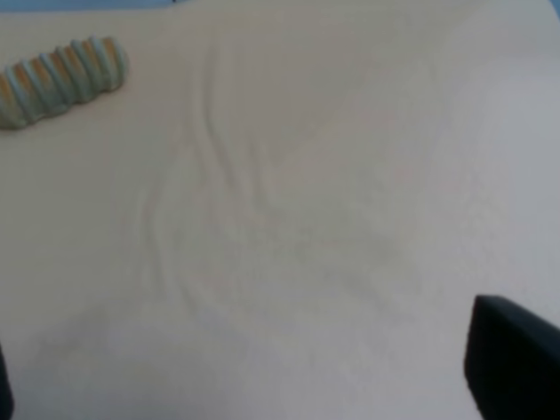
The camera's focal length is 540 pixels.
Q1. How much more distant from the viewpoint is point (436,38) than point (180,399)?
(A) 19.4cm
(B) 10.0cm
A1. (A) 19.4cm

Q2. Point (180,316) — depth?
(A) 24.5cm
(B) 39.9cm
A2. (B) 39.9cm

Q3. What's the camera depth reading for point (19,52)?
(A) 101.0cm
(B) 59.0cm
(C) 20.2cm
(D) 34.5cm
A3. (B) 59.0cm

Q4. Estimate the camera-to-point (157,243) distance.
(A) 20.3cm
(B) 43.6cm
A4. (B) 43.6cm

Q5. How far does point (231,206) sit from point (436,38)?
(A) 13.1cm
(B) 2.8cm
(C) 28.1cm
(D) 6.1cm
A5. (C) 28.1cm

